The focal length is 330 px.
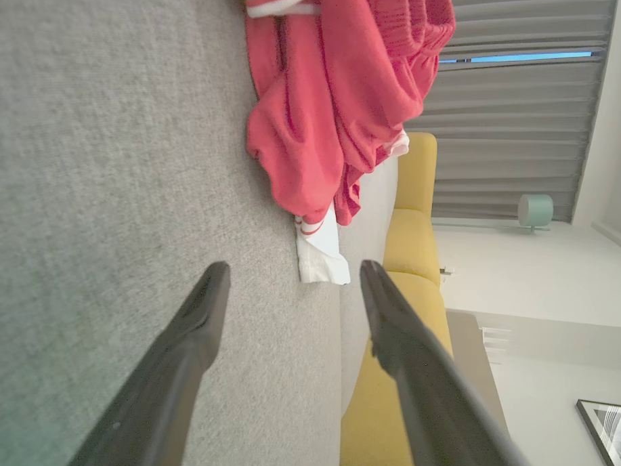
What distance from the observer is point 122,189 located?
101mm

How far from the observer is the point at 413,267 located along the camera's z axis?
1811mm

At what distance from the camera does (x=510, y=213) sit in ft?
11.606

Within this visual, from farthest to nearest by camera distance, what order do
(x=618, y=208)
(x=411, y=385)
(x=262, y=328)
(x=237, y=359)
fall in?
(x=618, y=208) → (x=262, y=328) → (x=237, y=359) → (x=411, y=385)

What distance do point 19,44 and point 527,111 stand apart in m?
3.931

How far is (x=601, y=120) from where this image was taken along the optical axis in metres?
3.016

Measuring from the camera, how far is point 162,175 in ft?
0.379

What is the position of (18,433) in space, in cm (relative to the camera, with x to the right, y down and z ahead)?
(-7.5, 5.2, 7.6)

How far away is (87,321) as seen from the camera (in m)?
0.092

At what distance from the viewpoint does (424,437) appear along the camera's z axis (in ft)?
0.199

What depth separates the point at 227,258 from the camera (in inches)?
6.07

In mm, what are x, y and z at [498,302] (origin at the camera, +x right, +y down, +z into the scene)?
(1132, 421, 2029)

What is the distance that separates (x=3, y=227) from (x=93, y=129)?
0.036 m

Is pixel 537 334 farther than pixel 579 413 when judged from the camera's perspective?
Yes

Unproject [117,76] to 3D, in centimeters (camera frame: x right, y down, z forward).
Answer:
(-5.8, -4.7, 9.7)

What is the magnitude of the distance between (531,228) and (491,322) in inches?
71.02

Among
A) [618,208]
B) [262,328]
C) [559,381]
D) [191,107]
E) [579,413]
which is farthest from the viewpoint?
[618,208]

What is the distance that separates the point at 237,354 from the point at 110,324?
3.16 inches

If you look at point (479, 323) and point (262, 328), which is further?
point (479, 323)

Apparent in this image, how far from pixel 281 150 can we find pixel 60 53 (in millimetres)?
85

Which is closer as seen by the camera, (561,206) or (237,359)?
(237,359)

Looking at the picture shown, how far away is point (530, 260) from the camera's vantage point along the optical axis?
8.459ft

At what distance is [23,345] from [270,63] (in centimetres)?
13.8
